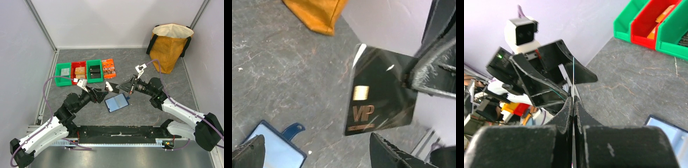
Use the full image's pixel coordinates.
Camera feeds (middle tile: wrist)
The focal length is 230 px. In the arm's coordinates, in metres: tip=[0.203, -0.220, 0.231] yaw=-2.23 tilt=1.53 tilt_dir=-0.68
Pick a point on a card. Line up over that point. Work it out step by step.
Card: at (380, 96)
Going straight down, the gripper lands at: (316, 141)
Offset right in the picture ≈ 0.024 m
Offset up in the picture ≈ 0.023 m
Picture right, in the arm's axes = (cos(yaw), sin(yaw)) = (cos(-2.23), sin(-2.23)) = (-0.612, -0.790)
Picture up, in the arm's axes = (-sin(yaw), cos(yaw)) = (0.790, -0.612)
Move = offset right * picture right + offset up * picture up = 0.024 * (-0.612, -0.790) + 0.023 * (0.790, -0.612) = (0.003, -0.033) m
Target = tip + move = (0.203, -0.220) + (0.003, -0.033) = (0.206, -0.253) m
Length of the move = sqrt(0.003^2 + (-0.033)^2) = 0.033 m
Lined up before the move (within 0.02 m)? 0.033 >= 0.02, so no
